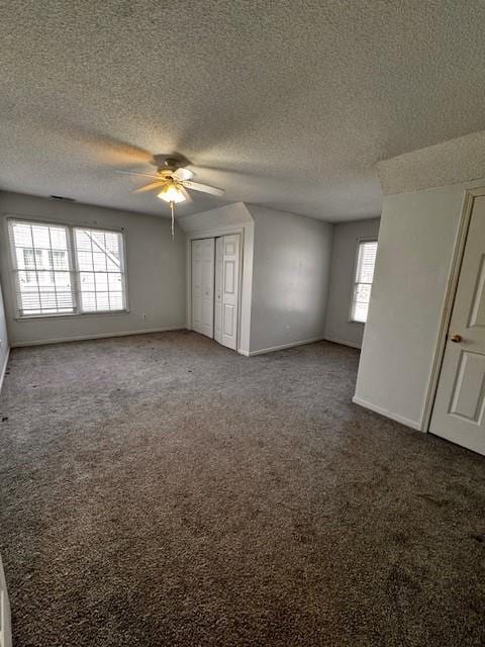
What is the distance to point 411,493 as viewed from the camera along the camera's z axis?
1854 millimetres

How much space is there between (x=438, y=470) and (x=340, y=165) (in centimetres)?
276

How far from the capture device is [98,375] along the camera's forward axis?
3551 mm

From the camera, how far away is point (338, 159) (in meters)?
2.40

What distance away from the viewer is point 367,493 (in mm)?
1830

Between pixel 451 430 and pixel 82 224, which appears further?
pixel 82 224

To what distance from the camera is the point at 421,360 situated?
2576mm

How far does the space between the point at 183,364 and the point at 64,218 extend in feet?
10.7

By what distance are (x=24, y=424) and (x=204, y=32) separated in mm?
3129

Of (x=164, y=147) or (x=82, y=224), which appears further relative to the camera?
(x=82, y=224)

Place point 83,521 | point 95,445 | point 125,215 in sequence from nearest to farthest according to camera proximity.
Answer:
point 83,521, point 95,445, point 125,215

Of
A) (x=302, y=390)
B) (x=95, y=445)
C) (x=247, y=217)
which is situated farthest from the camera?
(x=247, y=217)

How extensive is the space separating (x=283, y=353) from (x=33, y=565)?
405 centimetres

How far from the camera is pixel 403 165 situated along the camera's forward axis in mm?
2334

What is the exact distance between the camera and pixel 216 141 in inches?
84.9

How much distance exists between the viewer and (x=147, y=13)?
3.59 feet

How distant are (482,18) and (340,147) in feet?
3.81

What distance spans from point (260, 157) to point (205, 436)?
2567mm

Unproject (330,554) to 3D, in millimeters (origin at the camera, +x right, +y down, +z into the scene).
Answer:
(468, 1223, 1414)

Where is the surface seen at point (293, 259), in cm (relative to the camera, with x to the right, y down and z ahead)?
(95, -119, 495)

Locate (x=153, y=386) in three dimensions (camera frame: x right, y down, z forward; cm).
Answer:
(-111, 78, 330)

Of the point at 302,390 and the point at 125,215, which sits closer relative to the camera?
the point at 302,390

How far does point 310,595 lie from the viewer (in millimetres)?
1223
